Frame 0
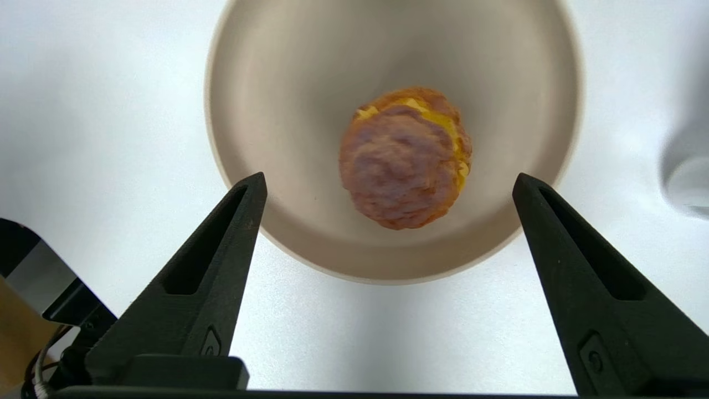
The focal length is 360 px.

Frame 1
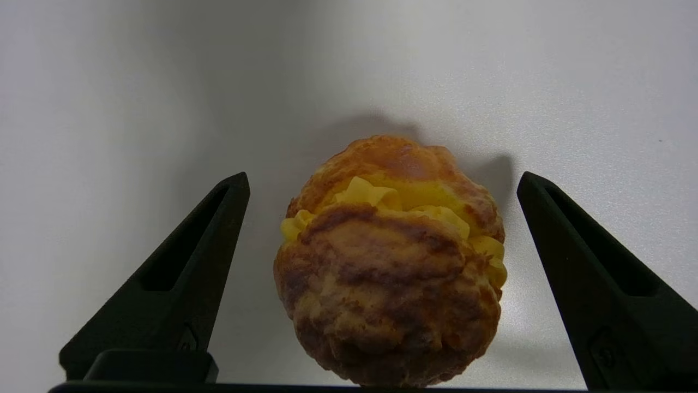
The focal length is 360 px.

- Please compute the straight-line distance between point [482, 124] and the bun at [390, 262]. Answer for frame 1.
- Best guess: 8.8 centimetres.
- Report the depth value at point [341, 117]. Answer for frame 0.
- It's 24.3 centimetres away.
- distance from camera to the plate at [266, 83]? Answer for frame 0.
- Roughly 23.8 centimetres.
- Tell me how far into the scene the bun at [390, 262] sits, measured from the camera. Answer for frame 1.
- Somewhere near 8.4 centimetres.
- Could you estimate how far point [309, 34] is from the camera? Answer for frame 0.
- That's 23.8 centimetres.
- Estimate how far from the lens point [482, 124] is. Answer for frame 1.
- Close to 14.4 centimetres.
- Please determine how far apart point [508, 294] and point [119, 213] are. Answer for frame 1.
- Close to 17.3 centimetres.
